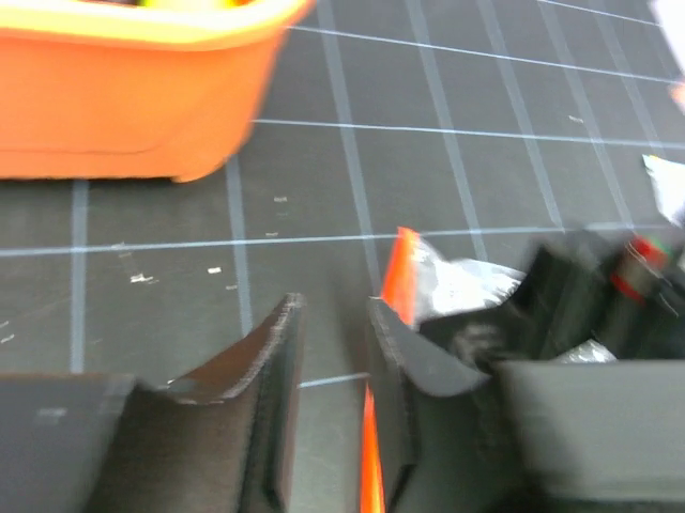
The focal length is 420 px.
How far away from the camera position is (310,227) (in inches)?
13.17

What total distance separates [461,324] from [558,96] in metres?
0.414

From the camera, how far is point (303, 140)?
35.8 cm

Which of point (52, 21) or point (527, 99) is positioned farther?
point (527, 99)

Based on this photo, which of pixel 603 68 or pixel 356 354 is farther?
pixel 603 68

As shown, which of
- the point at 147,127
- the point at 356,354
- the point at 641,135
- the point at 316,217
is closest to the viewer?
the point at 147,127

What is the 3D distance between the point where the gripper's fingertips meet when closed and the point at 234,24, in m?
0.122

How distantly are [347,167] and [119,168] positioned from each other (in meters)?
0.178

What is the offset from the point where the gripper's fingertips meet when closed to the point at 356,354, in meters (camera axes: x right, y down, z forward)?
(0.013, 0.053, 0.164)

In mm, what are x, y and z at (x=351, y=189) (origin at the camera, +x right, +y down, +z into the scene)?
(7, -59, 358)

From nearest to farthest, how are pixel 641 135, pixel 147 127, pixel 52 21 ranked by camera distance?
pixel 52 21 → pixel 147 127 → pixel 641 135

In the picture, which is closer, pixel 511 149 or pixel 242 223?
pixel 242 223

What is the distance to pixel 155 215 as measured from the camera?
0.977 ft

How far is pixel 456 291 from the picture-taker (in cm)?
33.7

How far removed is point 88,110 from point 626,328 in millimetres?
251

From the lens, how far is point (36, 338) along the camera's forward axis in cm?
25.1

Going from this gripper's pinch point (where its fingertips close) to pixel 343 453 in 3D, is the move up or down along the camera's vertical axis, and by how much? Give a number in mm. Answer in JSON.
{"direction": "down", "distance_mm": 116}

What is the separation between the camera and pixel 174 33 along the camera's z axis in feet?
0.533

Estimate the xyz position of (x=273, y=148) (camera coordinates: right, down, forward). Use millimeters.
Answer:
(-58, -92, 347)

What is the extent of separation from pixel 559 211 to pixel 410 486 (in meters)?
0.426

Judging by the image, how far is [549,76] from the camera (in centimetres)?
50.3

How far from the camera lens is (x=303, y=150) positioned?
355 millimetres

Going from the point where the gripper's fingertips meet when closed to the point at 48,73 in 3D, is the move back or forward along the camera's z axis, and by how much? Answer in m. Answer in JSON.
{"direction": "forward", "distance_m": 0.025}

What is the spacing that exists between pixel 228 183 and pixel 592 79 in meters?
0.488

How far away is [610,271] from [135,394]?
16.2 cm

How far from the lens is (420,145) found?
399 millimetres

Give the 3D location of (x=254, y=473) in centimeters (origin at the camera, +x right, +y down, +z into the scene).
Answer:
(-1.6, 3.8, 7.4)
